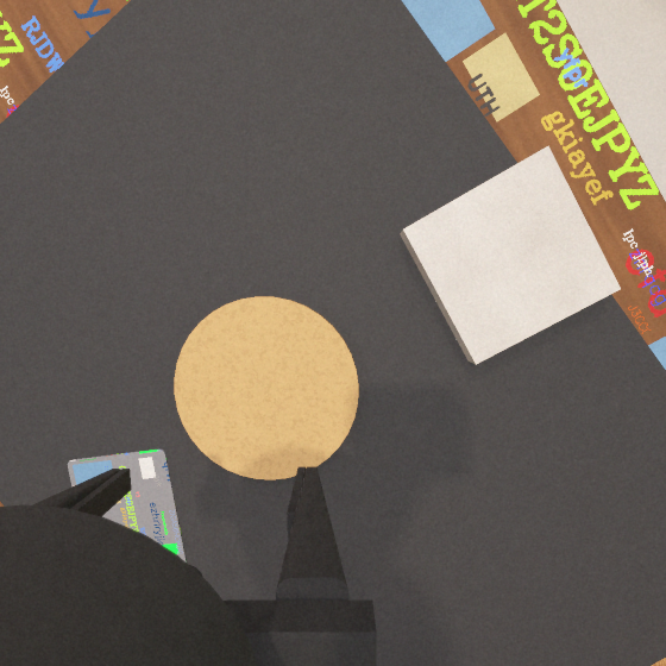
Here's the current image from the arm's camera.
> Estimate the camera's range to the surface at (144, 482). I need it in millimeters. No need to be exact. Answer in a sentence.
In camera coordinates, the surface at (144, 482) has a depth of 165 millimetres.
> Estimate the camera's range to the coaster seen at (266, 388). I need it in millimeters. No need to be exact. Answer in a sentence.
In camera coordinates, the coaster seen at (266, 388) has a depth of 154 millimetres.
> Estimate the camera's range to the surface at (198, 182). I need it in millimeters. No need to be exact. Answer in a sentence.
In camera coordinates, the surface at (198, 182) has a depth of 152 millimetres.
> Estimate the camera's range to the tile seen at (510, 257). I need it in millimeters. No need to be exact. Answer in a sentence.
In camera coordinates, the tile seen at (510, 257) has a depth of 138 millimetres.
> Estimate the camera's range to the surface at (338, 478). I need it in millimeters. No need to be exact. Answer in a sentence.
In camera coordinates, the surface at (338, 478) has a depth of 160 millimetres.
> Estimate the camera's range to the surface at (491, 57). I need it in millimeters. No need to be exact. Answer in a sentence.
In camera coordinates, the surface at (491, 57) has a depth of 141 millimetres.
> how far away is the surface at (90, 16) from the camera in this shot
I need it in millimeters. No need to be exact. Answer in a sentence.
Seen from the camera, the surface at (90, 16) lies at a depth of 149 millimetres.
